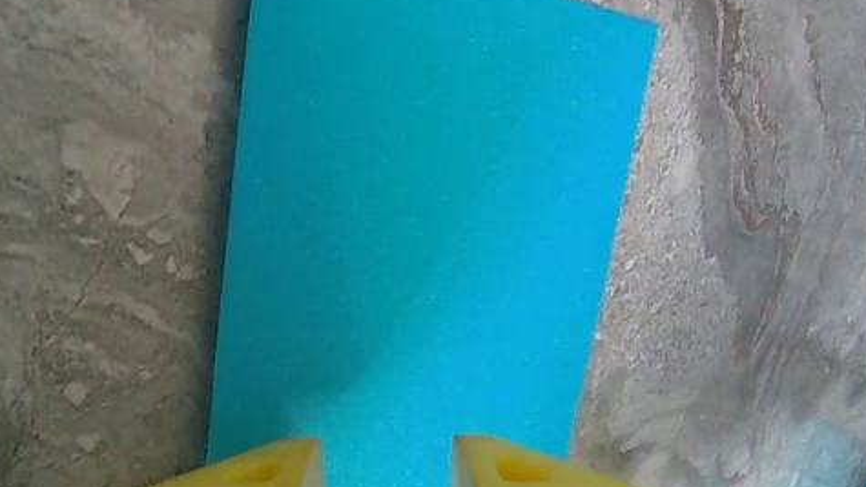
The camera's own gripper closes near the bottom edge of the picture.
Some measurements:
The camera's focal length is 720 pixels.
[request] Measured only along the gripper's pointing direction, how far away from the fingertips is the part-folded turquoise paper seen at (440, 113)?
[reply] 31 mm.
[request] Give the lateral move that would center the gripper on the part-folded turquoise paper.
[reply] Right: 8 mm.
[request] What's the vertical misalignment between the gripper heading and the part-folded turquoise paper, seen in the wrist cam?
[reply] Up: 39 mm.
